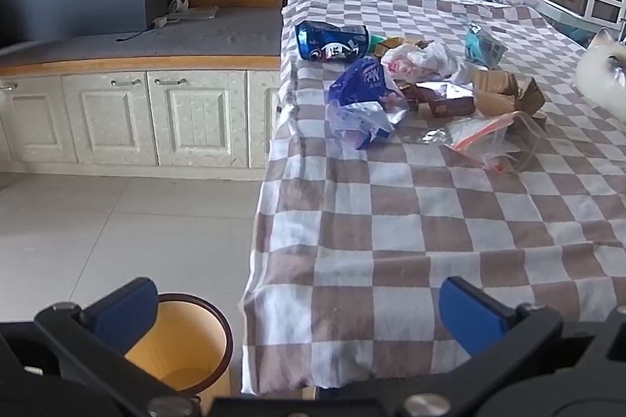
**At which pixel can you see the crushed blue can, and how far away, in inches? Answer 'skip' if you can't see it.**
(331, 40), 23.3 in

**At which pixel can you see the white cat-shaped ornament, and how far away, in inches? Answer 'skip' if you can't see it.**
(622, 82), 20.6 in

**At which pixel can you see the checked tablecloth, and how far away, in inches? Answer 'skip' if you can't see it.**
(470, 235), 12.3 in

